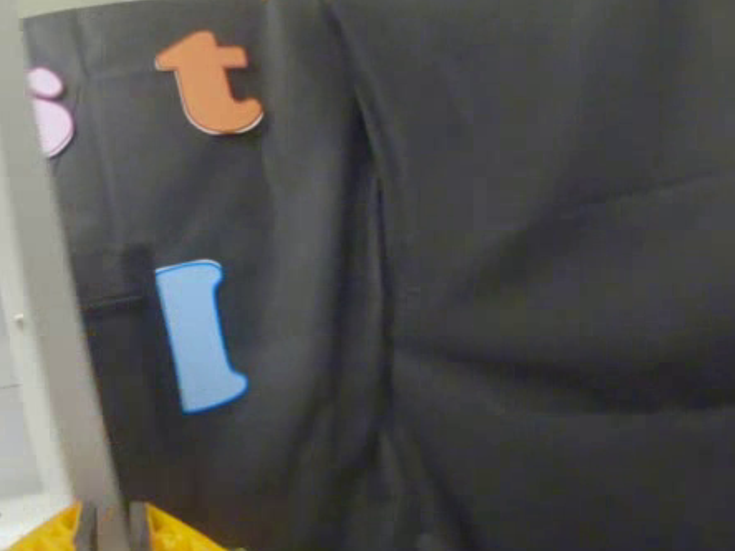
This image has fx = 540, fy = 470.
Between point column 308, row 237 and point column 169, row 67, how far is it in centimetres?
Around 50.7 centimetres.

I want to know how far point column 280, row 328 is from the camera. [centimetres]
Around 108.4 centimetres.

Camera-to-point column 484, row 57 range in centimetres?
Maybe 93.9 centimetres.

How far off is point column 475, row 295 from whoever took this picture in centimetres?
102.0 centimetres.

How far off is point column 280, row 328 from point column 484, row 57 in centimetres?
Just about 73.1 centimetres.

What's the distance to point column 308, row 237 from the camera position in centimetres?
About 109.4 centimetres from the camera.

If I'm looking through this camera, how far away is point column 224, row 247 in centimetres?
105.7 centimetres.

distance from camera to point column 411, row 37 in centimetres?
That's 105.2 centimetres.

